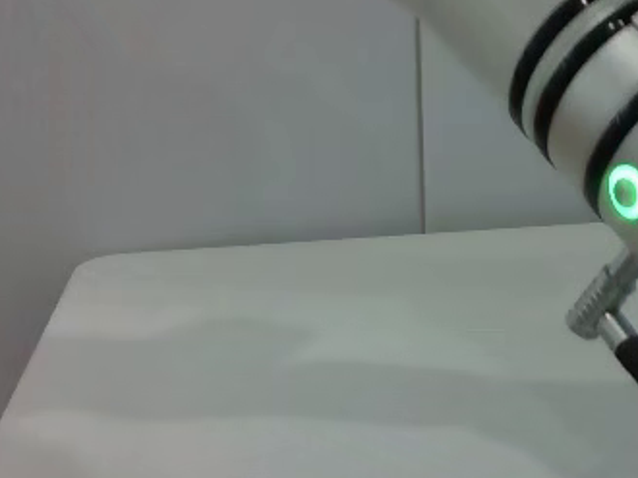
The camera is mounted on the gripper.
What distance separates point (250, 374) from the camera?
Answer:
~56.2 cm
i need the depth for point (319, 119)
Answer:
~74.2 cm
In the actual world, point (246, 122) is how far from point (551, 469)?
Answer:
~34.9 cm
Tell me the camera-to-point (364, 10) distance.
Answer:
~72.6 cm
